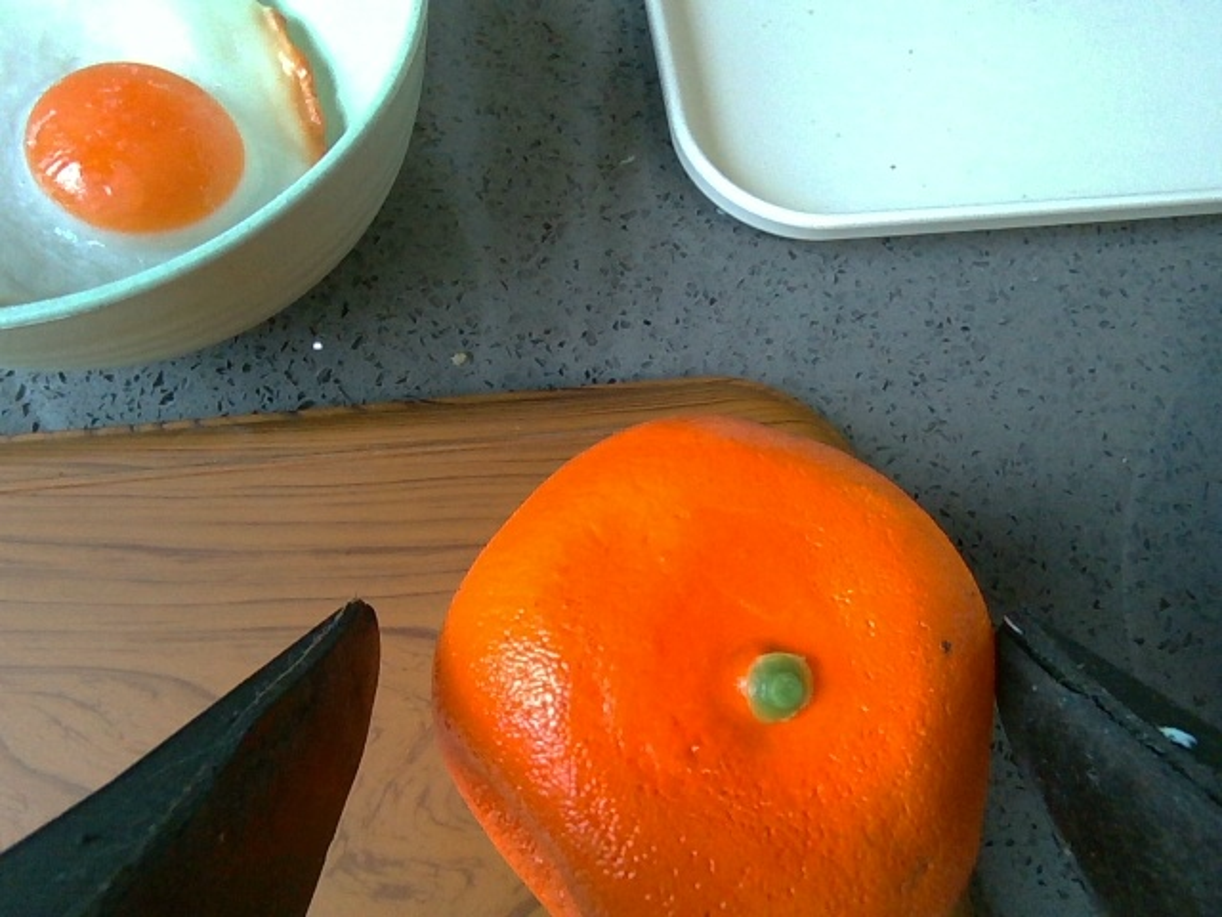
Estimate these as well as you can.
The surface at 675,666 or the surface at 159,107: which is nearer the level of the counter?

The surface at 159,107.

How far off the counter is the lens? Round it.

15 cm.

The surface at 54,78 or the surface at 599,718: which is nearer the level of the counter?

The surface at 54,78.

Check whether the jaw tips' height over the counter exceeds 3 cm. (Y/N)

Y.

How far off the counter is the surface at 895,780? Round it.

7 cm.

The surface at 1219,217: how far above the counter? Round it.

0 cm.

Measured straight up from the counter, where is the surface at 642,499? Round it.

7 cm.

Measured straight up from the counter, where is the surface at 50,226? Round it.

2 cm.

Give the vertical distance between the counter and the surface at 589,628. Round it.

7 cm.

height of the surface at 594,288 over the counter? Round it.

0 cm.

